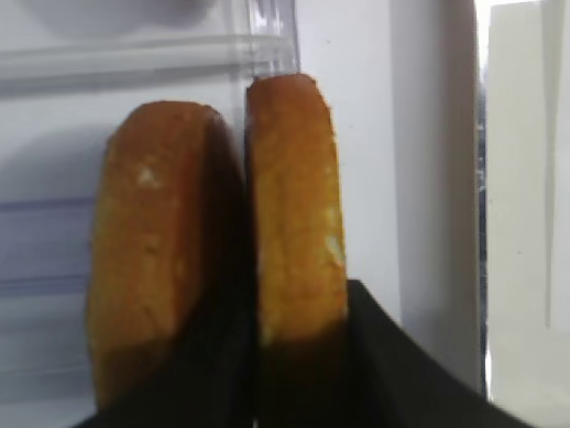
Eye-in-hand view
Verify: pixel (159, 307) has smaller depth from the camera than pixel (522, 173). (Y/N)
Y
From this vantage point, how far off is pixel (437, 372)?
around 0.080 m
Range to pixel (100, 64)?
around 0.185 m
